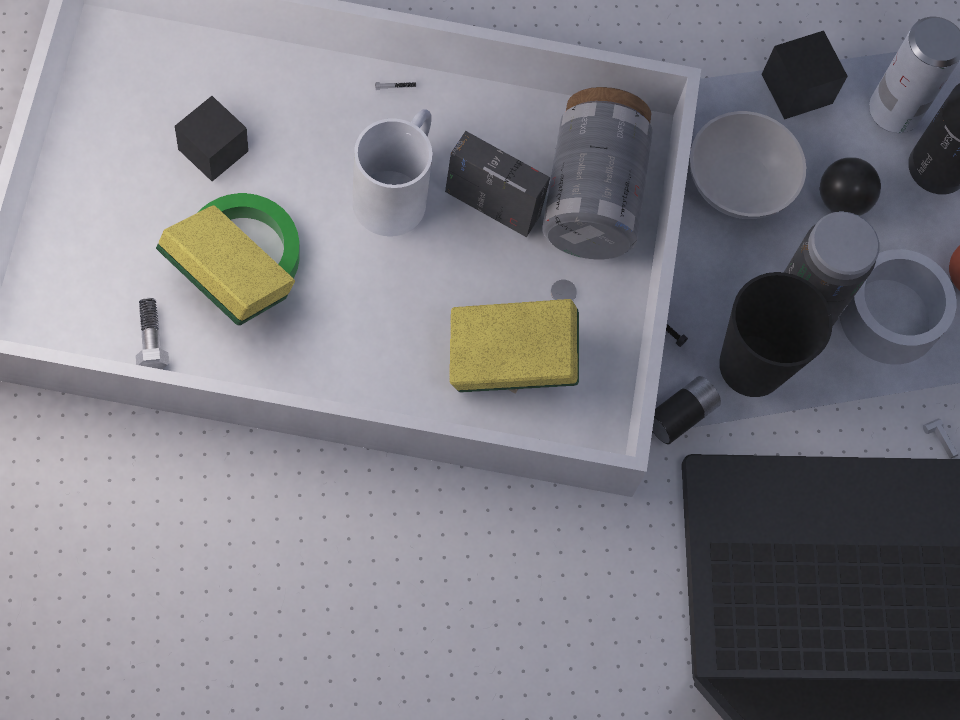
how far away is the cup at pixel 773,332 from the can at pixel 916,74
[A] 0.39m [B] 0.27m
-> [B] 0.27m
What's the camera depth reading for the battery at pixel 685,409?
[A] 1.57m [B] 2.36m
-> [A] 1.57m
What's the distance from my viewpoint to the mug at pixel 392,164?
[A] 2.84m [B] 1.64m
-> [B] 1.64m
